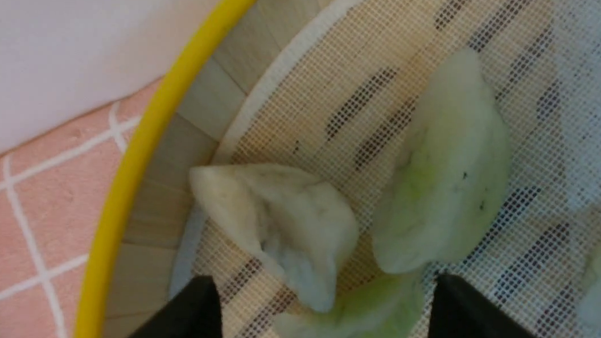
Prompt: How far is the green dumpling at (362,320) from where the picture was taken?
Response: 136 millimeters

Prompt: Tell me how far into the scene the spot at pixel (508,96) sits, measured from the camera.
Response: 143 millimeters

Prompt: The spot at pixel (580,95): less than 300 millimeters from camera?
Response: yes

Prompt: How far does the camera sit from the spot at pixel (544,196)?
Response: 137 millimeters

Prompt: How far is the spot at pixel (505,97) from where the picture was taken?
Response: 143 millimeters

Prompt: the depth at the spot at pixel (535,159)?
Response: 139 millimeters

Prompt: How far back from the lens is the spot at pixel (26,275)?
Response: 190 millimeters

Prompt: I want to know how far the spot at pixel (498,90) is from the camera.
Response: 144 millimeters

